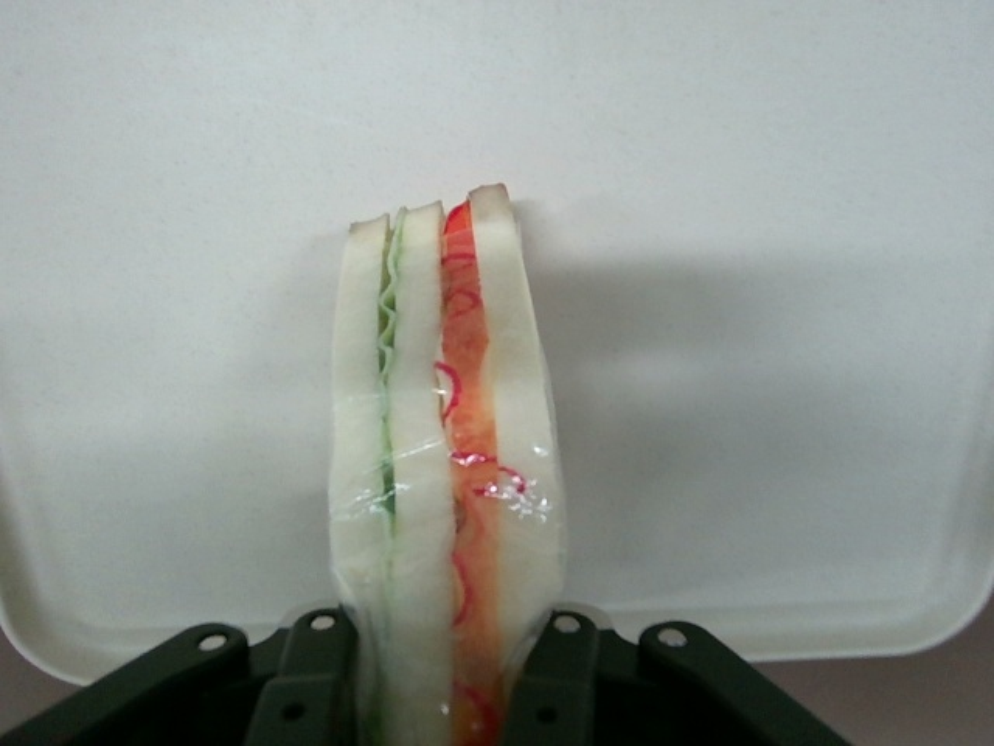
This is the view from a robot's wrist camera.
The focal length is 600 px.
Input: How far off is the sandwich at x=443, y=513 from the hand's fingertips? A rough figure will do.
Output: 6 centimeters
